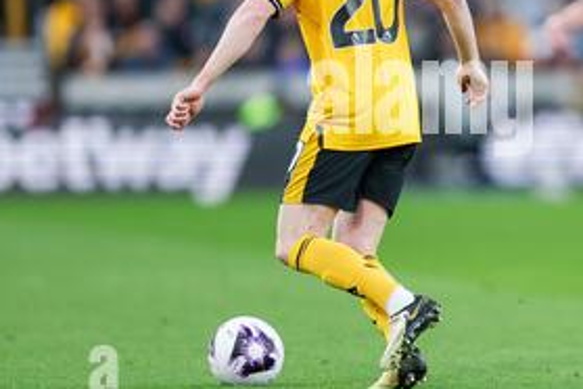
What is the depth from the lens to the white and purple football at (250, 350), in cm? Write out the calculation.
Edges: (208, 351), (285, 351)
Real size across the line of sight ~ 30.2 cm
Apparent size = 285 - 208 = 77 px
Focal length ~ 2230 px
Distance from the camera = focal length * real size / apparent size = 2230 * 30.2 / 77 = 874.6 cm
